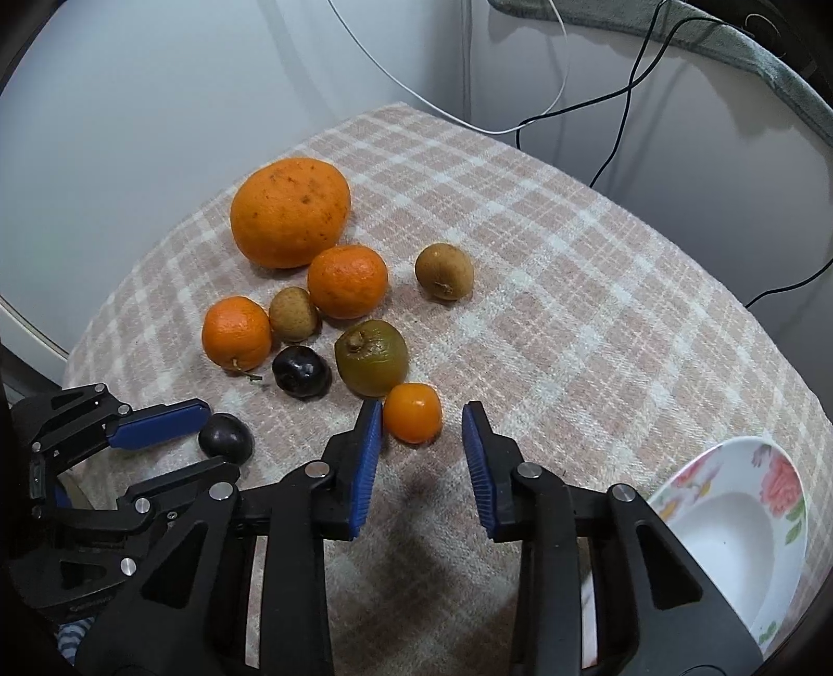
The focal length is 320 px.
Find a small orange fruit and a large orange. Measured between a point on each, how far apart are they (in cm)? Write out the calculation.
Small orange fruit: pixel (345, 277), depth ≈ 13.9 cm
Large orange: pixel (290, 209), depth ≈ 14.8 cm
Offset in the image plane ≈ 5.1 cm
Depth offset = 14.8 - 13.9 = 0.9 cm
Distance = √(offset in the image plane² + depth offset²) = √(5.1² + 0.9²) = 5.2 cm
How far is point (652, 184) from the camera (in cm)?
27.2
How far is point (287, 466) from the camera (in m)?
0.124
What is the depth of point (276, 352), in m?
0.154
